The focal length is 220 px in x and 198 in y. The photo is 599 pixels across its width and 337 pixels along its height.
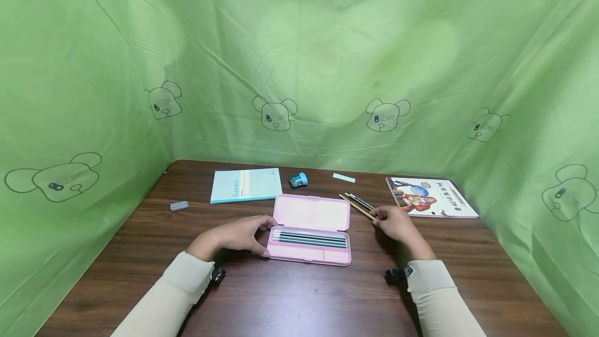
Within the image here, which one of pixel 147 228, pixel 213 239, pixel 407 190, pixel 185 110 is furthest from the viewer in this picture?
pixel 407 190

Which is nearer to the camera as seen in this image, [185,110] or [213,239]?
[213,239]

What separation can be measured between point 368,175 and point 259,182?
39.6 centimetres

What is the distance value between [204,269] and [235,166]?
438mm

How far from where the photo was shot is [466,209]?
66.3cm

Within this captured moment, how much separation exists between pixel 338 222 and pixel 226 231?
0.929 feet

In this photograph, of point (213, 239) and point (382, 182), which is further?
point (382, 182)

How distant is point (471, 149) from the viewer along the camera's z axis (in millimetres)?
719

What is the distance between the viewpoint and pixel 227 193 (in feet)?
2.131

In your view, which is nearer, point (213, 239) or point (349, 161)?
point (213, 239)

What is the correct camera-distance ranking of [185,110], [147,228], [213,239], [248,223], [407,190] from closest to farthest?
[213,239] < [248,223] < [147,228] < [185,110] < [407,190]

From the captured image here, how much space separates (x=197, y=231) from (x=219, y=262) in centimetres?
11.2

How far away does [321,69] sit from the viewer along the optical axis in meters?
0.521

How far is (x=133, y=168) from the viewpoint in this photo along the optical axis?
1.682 ft

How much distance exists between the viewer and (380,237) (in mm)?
577

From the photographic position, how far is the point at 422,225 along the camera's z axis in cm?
61.7

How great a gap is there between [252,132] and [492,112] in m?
0.698

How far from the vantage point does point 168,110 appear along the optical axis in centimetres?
62.4

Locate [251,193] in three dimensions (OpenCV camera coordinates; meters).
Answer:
(-0.151, 0.086, 0.656)

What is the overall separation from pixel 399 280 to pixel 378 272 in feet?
0.187

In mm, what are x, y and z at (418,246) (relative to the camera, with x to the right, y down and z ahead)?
(243, 182, 452)

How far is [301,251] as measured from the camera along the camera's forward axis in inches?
20.43

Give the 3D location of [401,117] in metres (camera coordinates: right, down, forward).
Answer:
(0.290, -0.160, 0.626)
